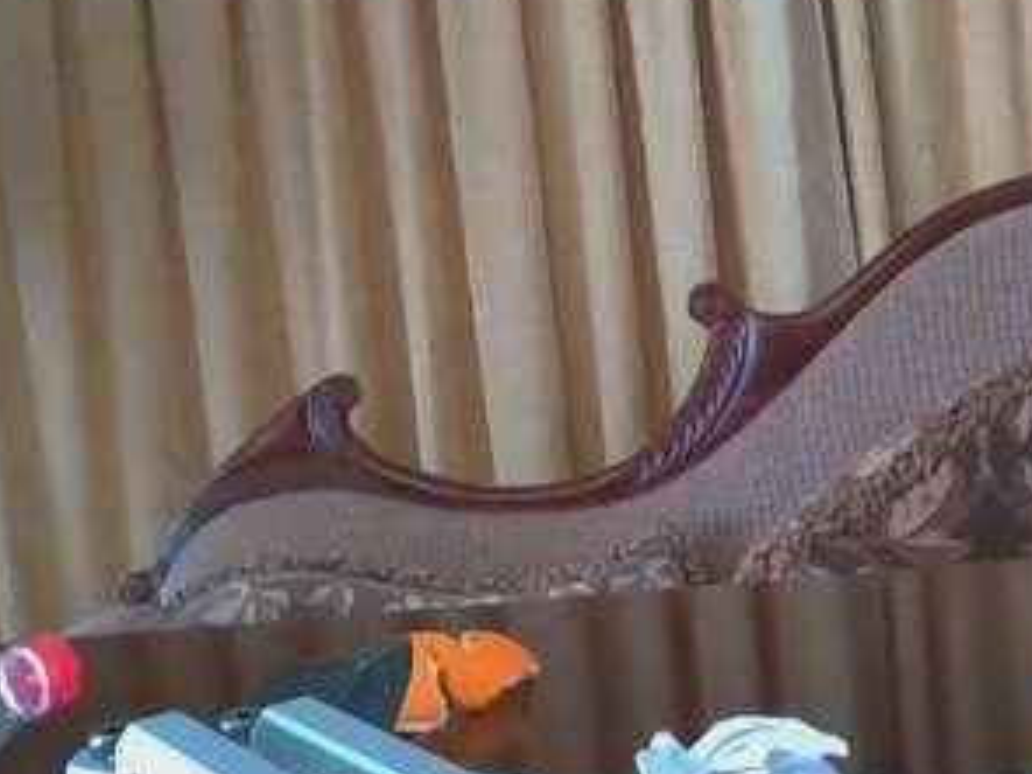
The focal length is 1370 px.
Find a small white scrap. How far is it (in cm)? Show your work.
Pixel: (753, 744)
Edges: (645, 749), (848, 749)
Span in the image = 848 - 645 = 203 px
Real span ~ 6.7 cm
Depth = focal length * real span / span in the image = 1370 * 6.7 / 203 = 45.2 cm
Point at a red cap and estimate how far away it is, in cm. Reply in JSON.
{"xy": [40, 674], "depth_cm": 56.9}
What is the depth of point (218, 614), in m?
1.67
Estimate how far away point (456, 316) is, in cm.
252.1
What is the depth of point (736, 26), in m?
2.41
